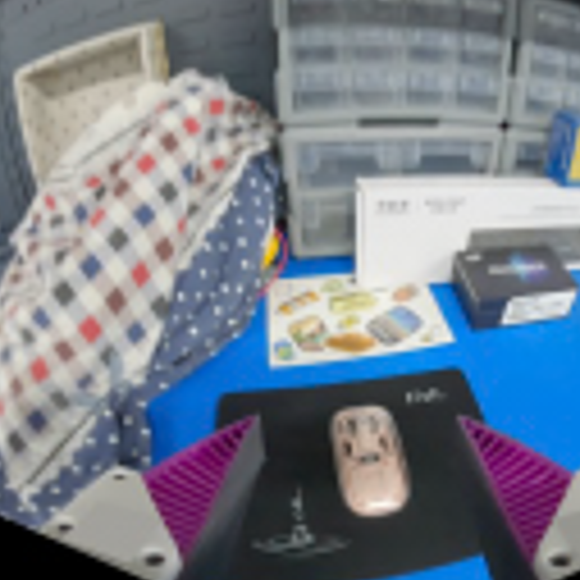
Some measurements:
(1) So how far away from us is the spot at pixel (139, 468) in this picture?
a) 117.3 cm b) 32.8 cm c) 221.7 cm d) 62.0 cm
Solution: b)
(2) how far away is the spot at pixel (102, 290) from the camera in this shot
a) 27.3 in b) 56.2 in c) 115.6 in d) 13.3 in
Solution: d)
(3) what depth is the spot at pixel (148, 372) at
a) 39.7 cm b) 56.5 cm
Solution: a)
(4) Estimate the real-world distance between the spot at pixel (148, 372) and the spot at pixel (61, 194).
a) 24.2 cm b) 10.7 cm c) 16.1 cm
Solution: a)
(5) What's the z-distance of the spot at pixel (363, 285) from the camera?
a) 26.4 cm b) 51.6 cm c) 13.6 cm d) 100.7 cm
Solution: b)
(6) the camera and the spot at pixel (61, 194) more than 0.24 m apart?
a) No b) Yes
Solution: b)
